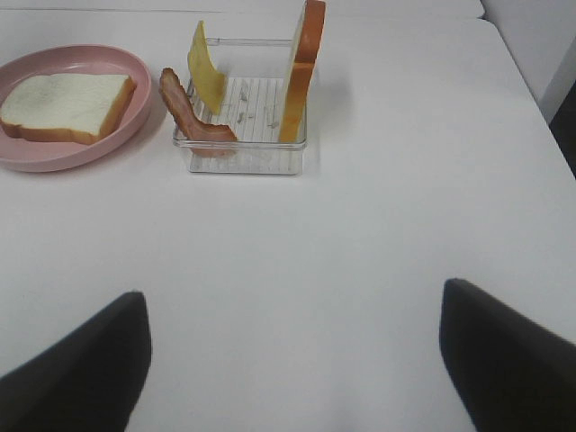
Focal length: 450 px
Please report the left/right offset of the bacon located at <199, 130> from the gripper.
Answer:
left: 0.083 meters
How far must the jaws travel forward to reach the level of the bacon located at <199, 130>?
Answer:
0.355 meters
